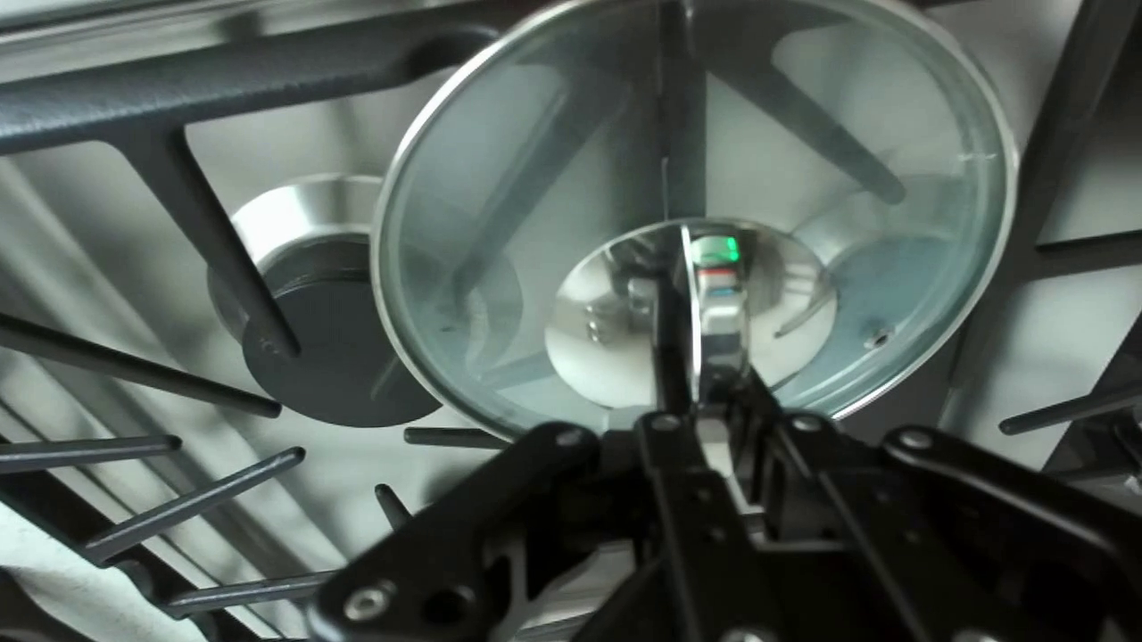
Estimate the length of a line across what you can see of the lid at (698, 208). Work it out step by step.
Physical size ≈ 16.3 cm
Opposite edges: (373, 230), (1013, 187)
Size in pixels = sqrt((1013 - 373)^2 + (230 - 187)^2) = 641 px
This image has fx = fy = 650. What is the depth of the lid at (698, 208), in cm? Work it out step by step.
Depth = focal length * physical size / size in pixels = 650 * 16.3 / 641 = 16.5 cm
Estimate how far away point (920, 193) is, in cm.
18.1
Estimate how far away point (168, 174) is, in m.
0.166
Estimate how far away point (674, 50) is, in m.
0.156
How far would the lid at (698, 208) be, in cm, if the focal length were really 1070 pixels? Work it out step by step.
Depth = focal length * physical size / size in pixels = 1070 * 16.3 / 641 = 27.2 cm
